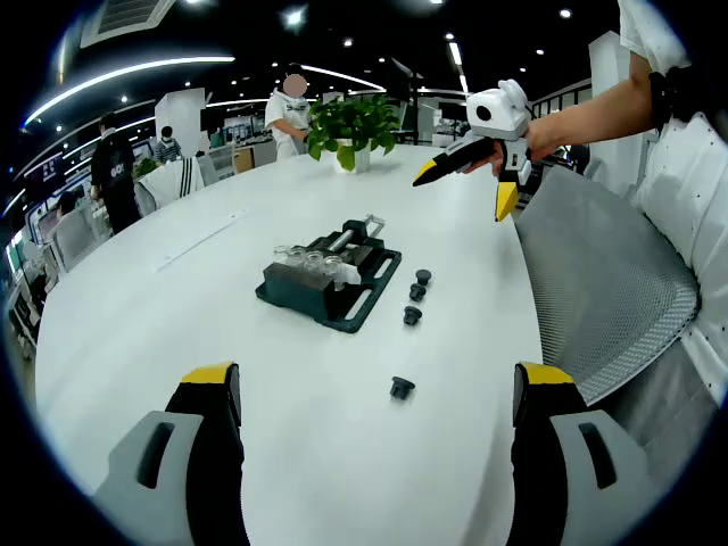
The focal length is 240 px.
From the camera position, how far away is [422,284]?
0.910 feet

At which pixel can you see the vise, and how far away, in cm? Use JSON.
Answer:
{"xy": [331, 279], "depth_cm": 22.0}

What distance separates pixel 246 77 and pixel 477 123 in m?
6.260

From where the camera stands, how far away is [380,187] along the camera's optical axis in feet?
2.112

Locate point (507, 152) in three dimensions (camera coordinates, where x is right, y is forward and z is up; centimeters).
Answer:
(17.3, 24.9, 14.2)

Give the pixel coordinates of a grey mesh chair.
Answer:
[603,286]

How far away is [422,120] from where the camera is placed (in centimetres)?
498.6

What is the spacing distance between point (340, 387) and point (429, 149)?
1.658 meters

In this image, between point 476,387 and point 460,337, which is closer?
point 476,387

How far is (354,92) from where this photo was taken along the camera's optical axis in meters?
5.204

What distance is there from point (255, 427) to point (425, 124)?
605.1 centimetres

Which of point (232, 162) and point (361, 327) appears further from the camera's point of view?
point (232, 162)

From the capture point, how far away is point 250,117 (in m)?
4.859

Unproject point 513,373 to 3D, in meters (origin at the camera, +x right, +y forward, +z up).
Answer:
(0.124, 0.169, -0.096)

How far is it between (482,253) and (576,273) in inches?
5.93

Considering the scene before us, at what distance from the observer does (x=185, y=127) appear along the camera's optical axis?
3350 mm

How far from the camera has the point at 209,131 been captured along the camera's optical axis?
2686 millimetres

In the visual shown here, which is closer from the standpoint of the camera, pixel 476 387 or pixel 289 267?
pixel 476 387

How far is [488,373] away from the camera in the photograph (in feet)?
0.570
